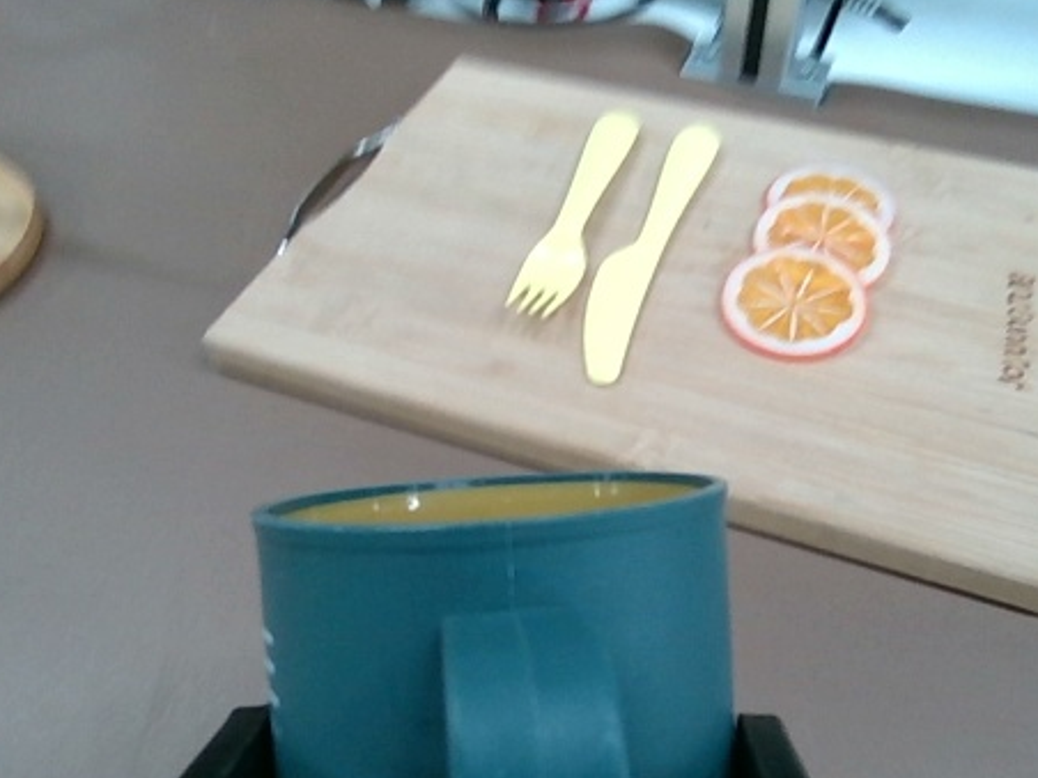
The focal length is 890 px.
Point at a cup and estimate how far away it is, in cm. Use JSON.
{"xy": [501, 682], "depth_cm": 10.4}
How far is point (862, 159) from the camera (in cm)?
42.8
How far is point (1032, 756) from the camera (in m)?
0.259
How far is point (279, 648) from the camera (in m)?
0.127
